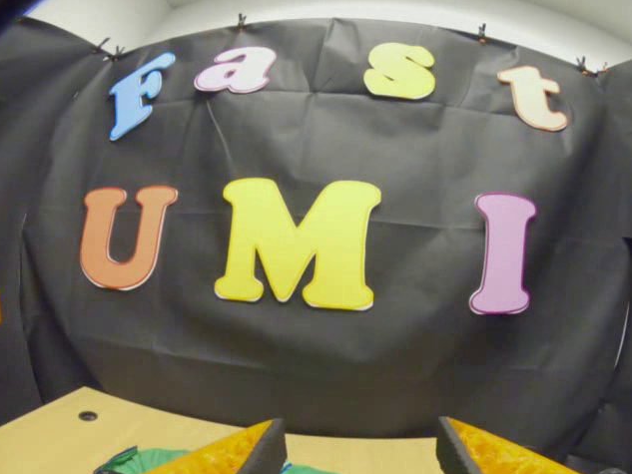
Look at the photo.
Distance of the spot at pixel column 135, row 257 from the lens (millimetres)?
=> The depth is 728 millimetres.
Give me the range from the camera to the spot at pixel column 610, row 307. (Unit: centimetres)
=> Maybe 55.6 centimetres.
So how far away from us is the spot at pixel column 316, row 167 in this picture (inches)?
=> Looks like 29.7 inches.
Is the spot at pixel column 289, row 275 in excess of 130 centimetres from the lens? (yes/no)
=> no
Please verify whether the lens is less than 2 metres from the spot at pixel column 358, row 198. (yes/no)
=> yes
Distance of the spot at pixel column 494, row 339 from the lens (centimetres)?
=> Looks like 60.7 centimetres.
